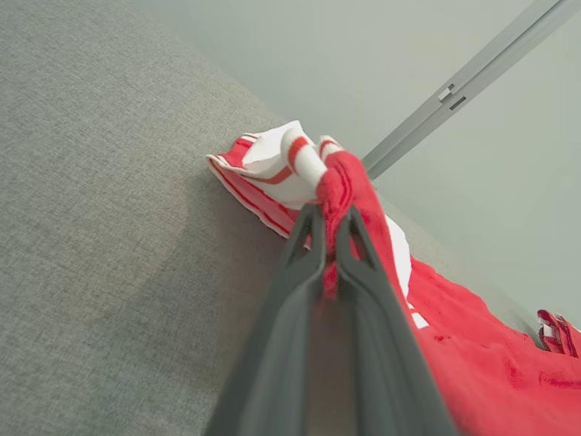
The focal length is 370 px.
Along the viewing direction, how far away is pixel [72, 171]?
7.4in.
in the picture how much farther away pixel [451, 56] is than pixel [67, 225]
17.2in.
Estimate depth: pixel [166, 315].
7.0in.
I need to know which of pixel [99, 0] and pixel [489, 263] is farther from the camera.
Pixel [489, 263].
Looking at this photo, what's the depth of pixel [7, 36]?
8.4in.
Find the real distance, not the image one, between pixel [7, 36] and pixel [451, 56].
24.7in.
